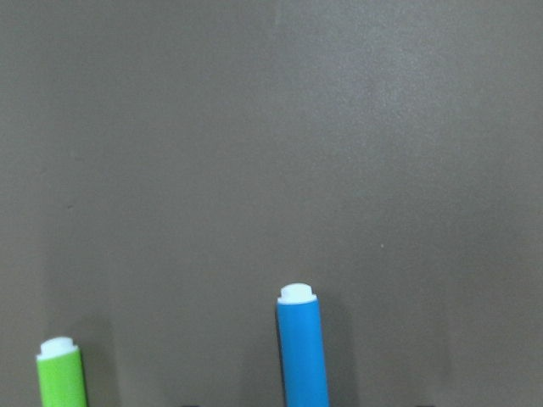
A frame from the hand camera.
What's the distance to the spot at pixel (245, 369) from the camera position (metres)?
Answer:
About 0.161 m.
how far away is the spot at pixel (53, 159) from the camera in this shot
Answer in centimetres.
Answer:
About 18.0 cm.
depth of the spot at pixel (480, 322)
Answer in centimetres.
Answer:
Approximately 15.3 cm.
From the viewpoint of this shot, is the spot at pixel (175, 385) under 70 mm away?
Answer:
no
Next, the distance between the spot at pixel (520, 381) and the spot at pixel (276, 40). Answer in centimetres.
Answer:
roughly 17.1 cm
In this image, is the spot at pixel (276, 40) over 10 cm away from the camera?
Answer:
yes
